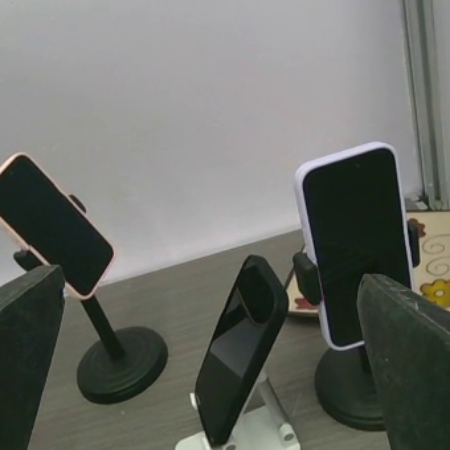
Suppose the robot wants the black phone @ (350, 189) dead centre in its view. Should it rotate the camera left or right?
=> right
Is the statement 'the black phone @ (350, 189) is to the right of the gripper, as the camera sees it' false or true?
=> true
